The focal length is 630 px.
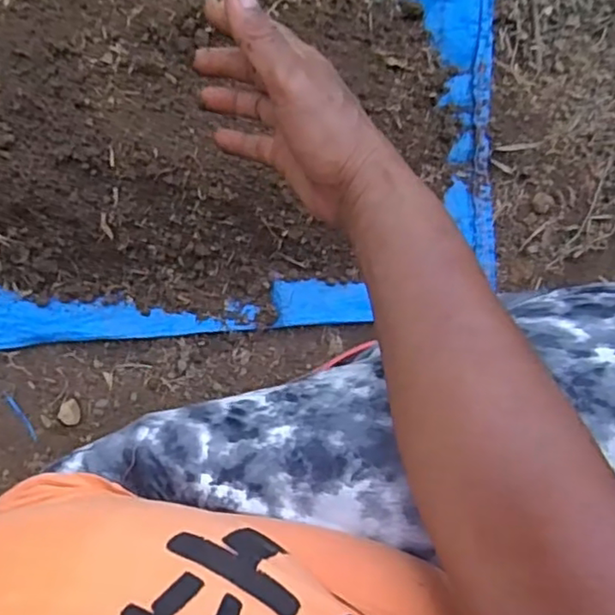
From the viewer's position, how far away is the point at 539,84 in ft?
2.648

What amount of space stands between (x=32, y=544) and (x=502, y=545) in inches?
6.70

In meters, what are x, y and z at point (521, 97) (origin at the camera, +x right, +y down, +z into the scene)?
(0.269, -0.264, 0.801)

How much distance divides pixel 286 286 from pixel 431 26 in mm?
364

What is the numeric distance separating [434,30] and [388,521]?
2.117ft

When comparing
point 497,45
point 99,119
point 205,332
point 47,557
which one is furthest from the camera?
point 497,45

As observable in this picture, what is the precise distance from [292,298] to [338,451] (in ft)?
1.334

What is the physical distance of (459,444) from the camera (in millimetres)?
262

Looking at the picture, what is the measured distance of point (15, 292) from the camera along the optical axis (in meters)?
0.683

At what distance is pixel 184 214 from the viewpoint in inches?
26.49

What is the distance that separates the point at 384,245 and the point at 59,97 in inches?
17.91

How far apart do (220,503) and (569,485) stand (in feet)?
0.623

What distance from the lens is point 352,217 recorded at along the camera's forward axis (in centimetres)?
33.6

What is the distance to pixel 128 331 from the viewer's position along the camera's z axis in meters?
0.711

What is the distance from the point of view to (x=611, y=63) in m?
0.826

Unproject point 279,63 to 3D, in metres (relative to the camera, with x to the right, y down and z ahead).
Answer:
(-0.014, -0.121, 0.320)

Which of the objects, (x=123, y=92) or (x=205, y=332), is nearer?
(x=123, y=92)

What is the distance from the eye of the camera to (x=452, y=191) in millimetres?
779

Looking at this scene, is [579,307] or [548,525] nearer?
[548,525]

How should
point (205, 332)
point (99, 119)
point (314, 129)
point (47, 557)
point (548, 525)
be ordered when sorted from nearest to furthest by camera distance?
point (47, 557), point (548, 525), point (314, 129), point (99, 119), point (205, 332)

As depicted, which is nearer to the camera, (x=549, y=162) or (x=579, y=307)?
(x=579, y=307)

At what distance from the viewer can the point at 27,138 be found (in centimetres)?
63.2

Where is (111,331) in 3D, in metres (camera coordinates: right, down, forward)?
(-0.221, 0.027, 0.708)
